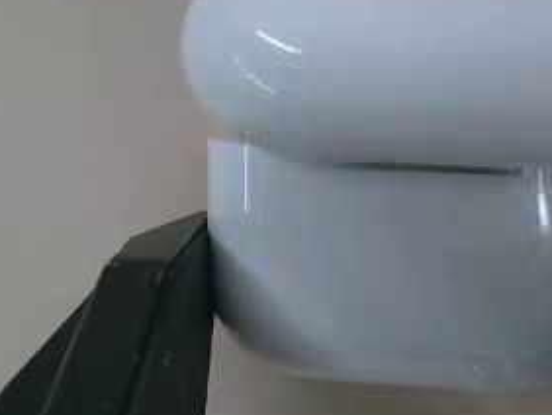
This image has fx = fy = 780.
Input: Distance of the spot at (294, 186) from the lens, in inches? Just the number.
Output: 3.3
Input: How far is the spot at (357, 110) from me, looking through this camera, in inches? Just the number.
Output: 2.9
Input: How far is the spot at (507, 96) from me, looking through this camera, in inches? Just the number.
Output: 2.8
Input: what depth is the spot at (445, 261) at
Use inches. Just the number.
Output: 3.2
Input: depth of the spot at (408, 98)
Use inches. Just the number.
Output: 2.9
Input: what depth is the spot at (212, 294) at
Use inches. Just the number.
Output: 3.7
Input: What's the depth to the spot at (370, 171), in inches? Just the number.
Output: 3.2
